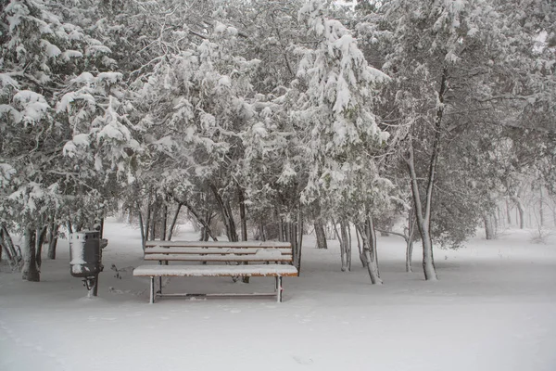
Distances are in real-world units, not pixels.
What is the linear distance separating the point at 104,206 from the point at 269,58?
502 centimetres

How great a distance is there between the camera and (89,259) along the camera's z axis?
6355 mm

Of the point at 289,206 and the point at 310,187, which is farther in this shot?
the point at 289,206

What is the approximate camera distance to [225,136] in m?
8.16

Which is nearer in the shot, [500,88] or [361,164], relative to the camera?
[361,164]

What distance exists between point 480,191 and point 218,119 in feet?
29.3

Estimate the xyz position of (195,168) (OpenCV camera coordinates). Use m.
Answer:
(-1.54, -0.32, 7.76)

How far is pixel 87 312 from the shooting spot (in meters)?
5.59

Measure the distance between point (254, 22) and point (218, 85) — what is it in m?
3.73

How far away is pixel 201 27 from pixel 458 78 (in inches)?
235

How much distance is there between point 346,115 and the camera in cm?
619

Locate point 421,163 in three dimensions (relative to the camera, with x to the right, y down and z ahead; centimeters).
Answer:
(382, -58, 1117)

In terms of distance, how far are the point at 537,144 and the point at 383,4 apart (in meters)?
5.02

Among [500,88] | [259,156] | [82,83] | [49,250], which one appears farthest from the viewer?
[49,250]

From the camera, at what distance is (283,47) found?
32.4ft

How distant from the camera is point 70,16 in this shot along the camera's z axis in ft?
25.8

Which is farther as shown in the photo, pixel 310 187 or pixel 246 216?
pixel 246 216

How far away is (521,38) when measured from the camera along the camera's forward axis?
8422 millimetres

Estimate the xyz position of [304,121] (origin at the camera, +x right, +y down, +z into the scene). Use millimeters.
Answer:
(433, -1056, 6863)

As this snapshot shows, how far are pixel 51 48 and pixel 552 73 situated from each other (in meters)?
9.40

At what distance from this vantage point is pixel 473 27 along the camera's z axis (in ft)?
24.4

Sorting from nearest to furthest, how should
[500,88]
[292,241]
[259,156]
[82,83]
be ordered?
[82,83], [259,156], [500,88], [292,241]

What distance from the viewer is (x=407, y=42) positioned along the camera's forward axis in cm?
848
